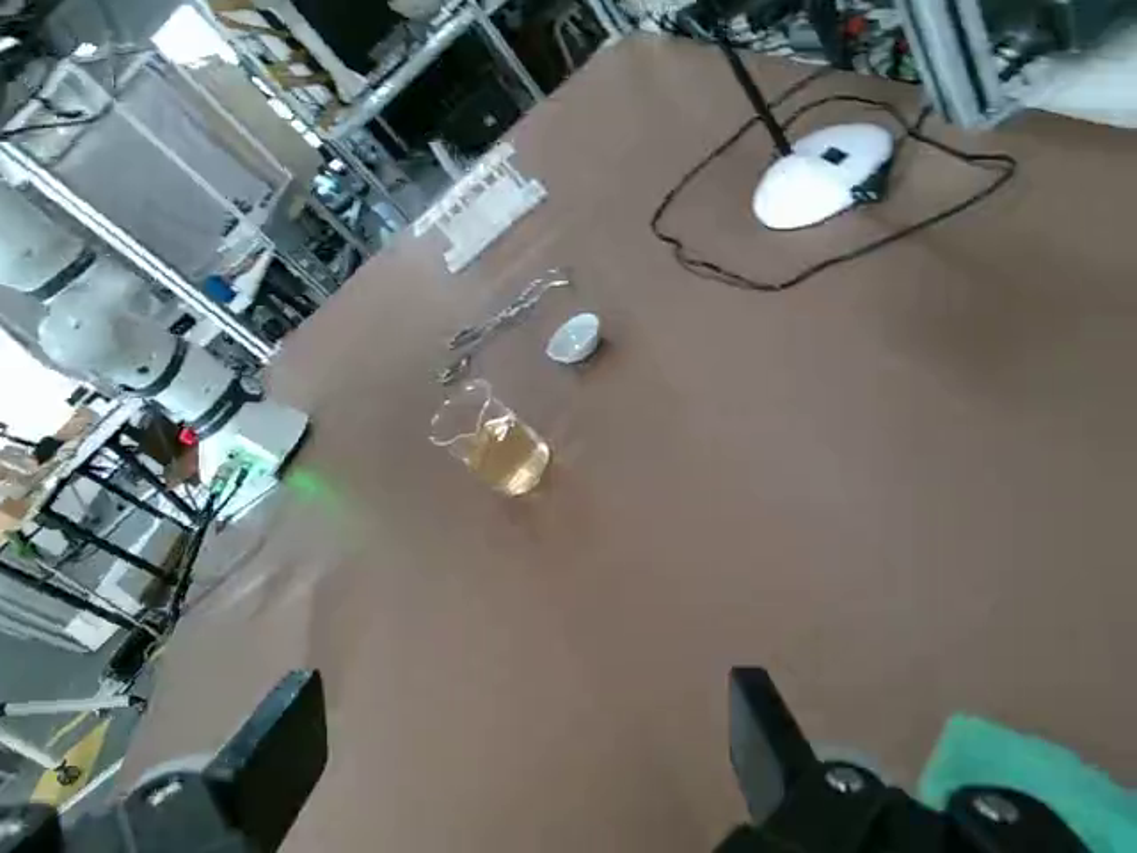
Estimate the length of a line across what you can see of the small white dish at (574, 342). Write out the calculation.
Physical size ≈ 6.6 cm
Edge pixels: (555, 361), (598, 318)
Apparent size = √((598 - 555)² + (361 - 318)²) = 61 px
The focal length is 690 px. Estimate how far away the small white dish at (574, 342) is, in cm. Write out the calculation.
Depth = focal length × physical size / apparent size = 690 × 6.6 / 61 = 74.7 cm
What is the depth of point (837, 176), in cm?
63.5
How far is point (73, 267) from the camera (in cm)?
99.3
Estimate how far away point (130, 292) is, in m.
1.03
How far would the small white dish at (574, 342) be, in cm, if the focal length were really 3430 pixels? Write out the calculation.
Depth = focal length × physical size / apparent size = 3430 × 6.6 / 61 = 371.1 cm
